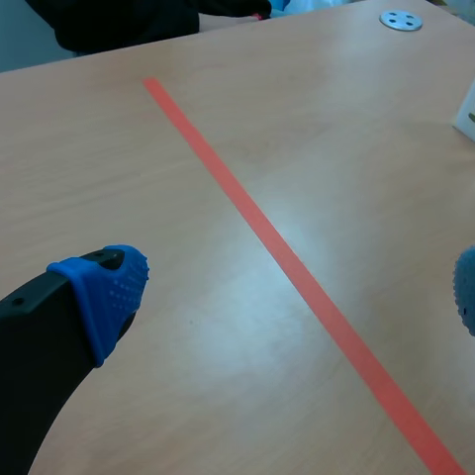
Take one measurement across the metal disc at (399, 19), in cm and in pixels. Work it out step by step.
Actual size ≈ 6.9 cm
Edges: (380, 17), (422, 23)
Size in pixels = sqrt((422 - 380)^2 + (23 - 17)^2) = 42 px
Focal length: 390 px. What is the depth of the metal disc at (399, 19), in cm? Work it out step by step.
Distance = focal length * actual size / size in pixels = 390 * 6.9 / 42 = 64.1 cm
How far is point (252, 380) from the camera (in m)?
0.279
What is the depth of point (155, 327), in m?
0.297
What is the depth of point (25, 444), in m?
0.072
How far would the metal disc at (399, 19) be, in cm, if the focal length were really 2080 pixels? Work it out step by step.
Distance = focal length * actual size / size in pixels = 2080 * 6.9 / 42 = 341.7 cm
